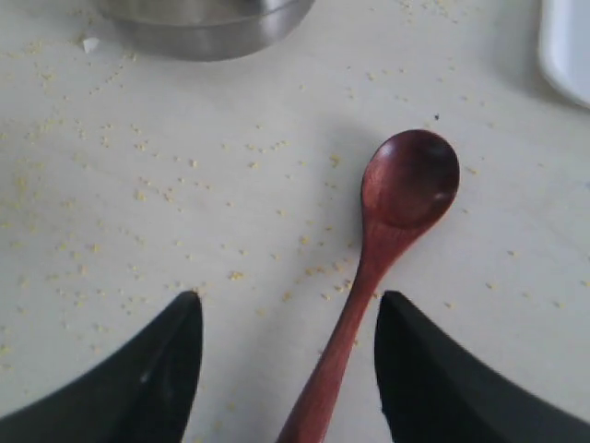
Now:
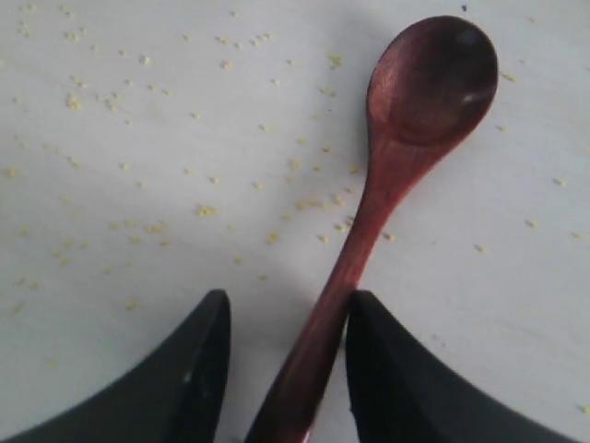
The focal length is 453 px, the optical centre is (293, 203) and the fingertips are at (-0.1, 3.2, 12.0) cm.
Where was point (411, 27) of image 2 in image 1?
[394, 137]
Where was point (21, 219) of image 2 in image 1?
[99, 281]
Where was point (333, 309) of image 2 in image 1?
[337, 355]
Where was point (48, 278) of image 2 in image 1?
[115, 324]
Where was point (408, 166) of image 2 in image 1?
[393, 244]
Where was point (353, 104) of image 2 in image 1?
[350, 193]
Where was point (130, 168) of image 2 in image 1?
[181, 244]
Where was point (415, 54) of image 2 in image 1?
[398, 158]
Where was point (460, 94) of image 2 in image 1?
[432, 192]
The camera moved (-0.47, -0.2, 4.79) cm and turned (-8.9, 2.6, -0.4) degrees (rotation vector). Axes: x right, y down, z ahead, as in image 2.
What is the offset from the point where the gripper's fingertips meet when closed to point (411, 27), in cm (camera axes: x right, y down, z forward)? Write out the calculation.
In image 1: (394, 137)
Lens distortion: small
Corrected for the turn = (394, 137) rotated by (8.9, -2.6, 0.4) degrees = (376, 64)
Shift in y = 64 - 27 = 37 px
Pixels from centre = 64 - 203 = -139 px
Depth = (focal length × move down - pixels from centre × move ahead) / shift = (453 × (-0.2) - (-139) × 4.79) / 37 = (-90.6 - (-665.81)) / 37 = 575.21 / 37 = 15.5 cm
Right of the camera = (x - centre x) × depth / focal length = (411 - 293) × 15.5 / 453 = 4.0 cm
Down from the camera = (y - centre y) × depth / focal length = (27 - 203) × 15.5 / 453 = -6.0 cm
Offset = (right, down, depth) - fingertips = (4.0, -6.0, 15.5) - (-0.1, 3.2, 12.0) = (4.1, -9.2, 3.5) cm
Between the fingers? no
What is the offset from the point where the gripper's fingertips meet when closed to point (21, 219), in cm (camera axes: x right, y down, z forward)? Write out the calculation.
In image 1: (99, 281)
Lens distortion: small
Corrected for the turn = (99, 281) rotated by (8.9, -2.6, 0.4) degrees = (77, 209)
Shift in x = 77 - 21 = 56 px
Pixels from centre = 77 - 293 = -216 px
Depth = (focal length × move right - pixels from centre × move ahead) / shift = (453 × (-0.47) - (-216) × 4.79) / 56 = (-212.91 - (-1034.64)) / 56 = 821.73 / 56 = 14.7 cm
Right of the camera ≈ -8.7 cm
Down from the camera ≈ 0.5 cm
Offset = (right, down, depth) - fingertips = (-8.7, 0.5, 14.7) - (-0.1, 3.2, 12.0) = (-8.6, -2.7, 2.7) cm
Between the fingers? no
